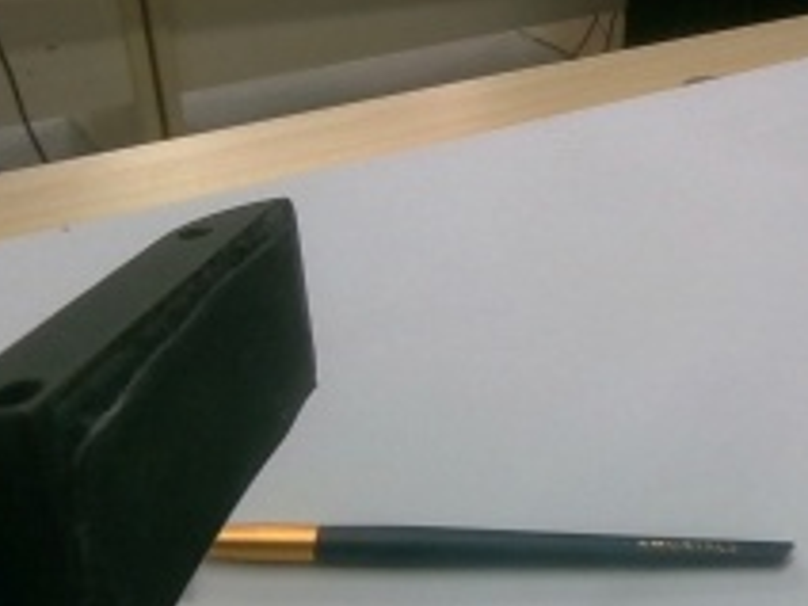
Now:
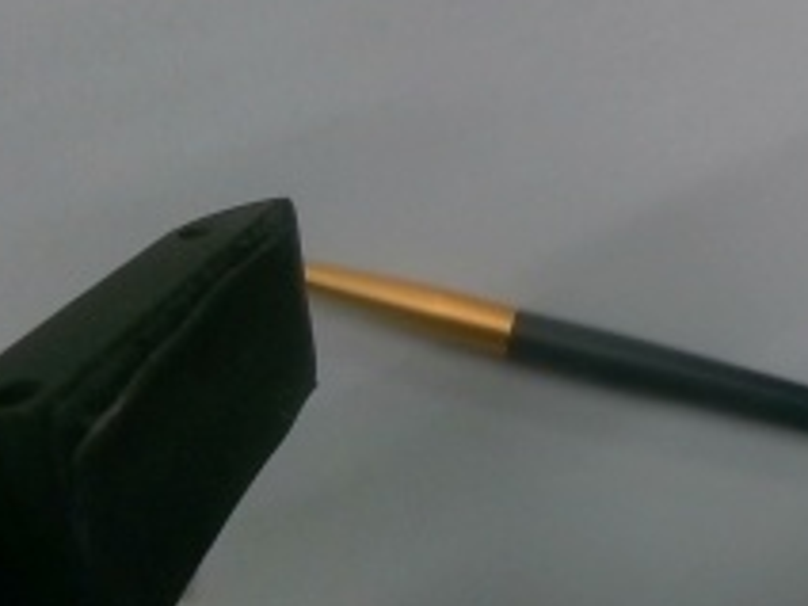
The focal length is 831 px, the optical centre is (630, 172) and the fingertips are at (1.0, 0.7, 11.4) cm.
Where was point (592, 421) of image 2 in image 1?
[378, 595]
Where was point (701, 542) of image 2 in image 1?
out of view
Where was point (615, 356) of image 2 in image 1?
[394, 540]
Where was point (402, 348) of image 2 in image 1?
[233, 576]
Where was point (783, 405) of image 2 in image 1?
[518, 551]
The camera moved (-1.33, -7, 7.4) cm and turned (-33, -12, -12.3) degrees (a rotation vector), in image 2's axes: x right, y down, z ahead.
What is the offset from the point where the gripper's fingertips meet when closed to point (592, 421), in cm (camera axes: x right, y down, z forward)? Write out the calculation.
Match in image 1: (378, 595)
Lens distortion: small
Without the rotation = (378, 595) rotated by (33, 12, 12.3) degrees = (552, 44)
Disparity in y = 44 − 421 = -377 px
Pixels from centre = 44 − 172 = -128 px
Depth = (focal length × move down − pixels from centre × move ahead) / disparity = (831 × (-7) − (-128) × 7.4) / (-377) = (-5817 − (-947.2)) / (-377) = -4869.8 / (-377) = 12.9 cm
Right of the camera = (x − centre x) × depth / focal length = (592 − 630) × 12.9 / 831 = -0.6 cm
Down from the camera = (y − centre y) × depth / focal length = (421 − 172) × 12.9 / 831 = 3.9 cm
Offset = (right, down, depth) − fingertips = (-0.6, 3.9, 12.9) − (1.0, 0.7, 11.4) = (-1.6, 3.2, 1.5) cm
Would the fingertips close on that exact spot? no
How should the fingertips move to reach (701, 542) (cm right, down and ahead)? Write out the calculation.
Match in image 1: out of view, so can't triangulate
Estimated depth ≈ 12.3 cm
Right of the camera = (x − centre x) × depth / focal length = (701 − 630) × 12.3 / 831 = 1.1 cm
Down from the camera = (y − centre y) × depth / focal length = (542 − 172) × 12.3 / 831 = 5.5 cm
Offset = (right, down, depth) − fingertips = (1.1, 5.5, 12.3) − (1.0, 0.7, 11.4) = (0.1, 4.8, 0.9) cm
Would the fingertips close on that exact spot? no
